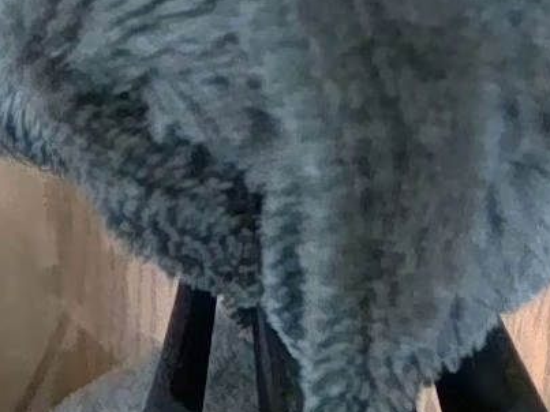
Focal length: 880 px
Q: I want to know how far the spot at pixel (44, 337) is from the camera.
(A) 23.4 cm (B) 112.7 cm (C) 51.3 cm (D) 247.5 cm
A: C
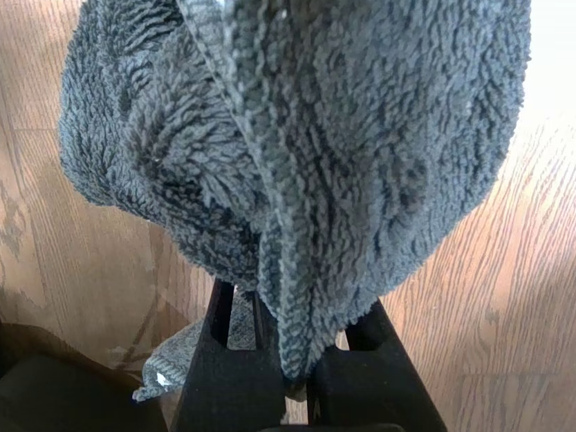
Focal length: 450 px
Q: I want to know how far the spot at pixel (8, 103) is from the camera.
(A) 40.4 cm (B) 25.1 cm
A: A
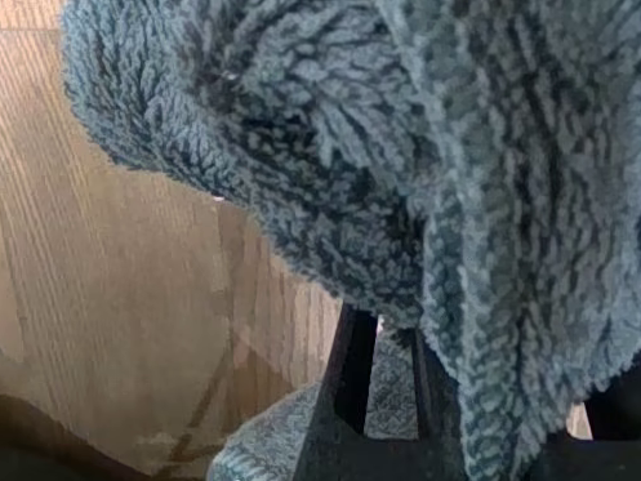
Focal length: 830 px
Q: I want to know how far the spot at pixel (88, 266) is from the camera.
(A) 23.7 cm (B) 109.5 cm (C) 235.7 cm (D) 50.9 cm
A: D
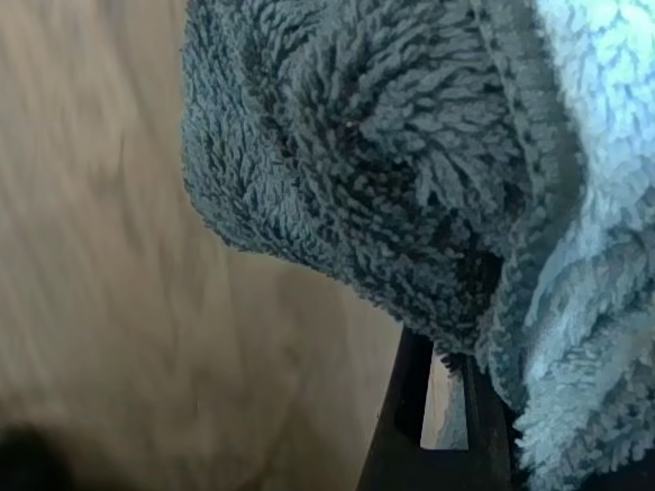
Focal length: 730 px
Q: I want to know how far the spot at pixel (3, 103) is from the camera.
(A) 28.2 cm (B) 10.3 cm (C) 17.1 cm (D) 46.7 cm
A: D
